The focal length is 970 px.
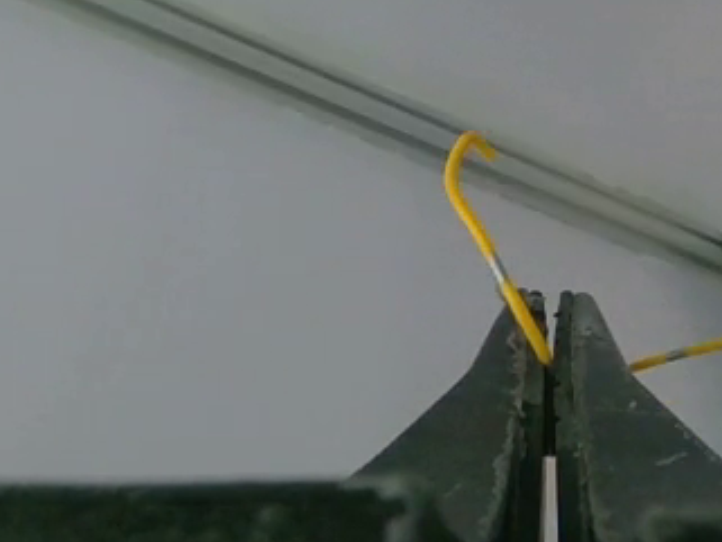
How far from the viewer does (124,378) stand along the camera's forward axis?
52.0cm

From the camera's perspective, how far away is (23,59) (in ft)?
2.079

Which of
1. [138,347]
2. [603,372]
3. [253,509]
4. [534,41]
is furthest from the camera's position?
[534,41]

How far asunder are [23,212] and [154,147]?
0.320 ft

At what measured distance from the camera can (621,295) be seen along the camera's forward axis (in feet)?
2.376

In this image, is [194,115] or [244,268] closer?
[244,268]

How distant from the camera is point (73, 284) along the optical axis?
0.544m

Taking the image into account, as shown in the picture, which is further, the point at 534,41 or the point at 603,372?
the point at 534,41

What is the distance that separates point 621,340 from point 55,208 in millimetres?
387

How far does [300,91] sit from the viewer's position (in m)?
0.714

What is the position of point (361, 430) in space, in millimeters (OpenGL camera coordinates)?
(3, -88, -558)

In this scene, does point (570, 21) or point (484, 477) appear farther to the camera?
point (570, 21)

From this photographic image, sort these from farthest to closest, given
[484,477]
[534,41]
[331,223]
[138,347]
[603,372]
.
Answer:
[534,41] → [331,223] → [138,347] → [603,372] → [484,477]

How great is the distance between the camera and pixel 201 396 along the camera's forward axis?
531 millimetres

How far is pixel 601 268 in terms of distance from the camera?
2.415ft

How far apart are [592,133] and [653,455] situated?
2.295ft

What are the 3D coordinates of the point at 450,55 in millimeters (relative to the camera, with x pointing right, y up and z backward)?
(67, 160, -712)

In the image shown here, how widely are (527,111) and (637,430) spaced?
0.677m

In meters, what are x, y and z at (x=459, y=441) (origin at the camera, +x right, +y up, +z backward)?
(0.009, -0.015, -0.088)

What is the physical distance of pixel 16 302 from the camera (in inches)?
20.65

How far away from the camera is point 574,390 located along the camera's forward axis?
0.099 metres

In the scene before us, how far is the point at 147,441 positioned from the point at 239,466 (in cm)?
4.6

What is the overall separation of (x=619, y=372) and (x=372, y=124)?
25.01 inches
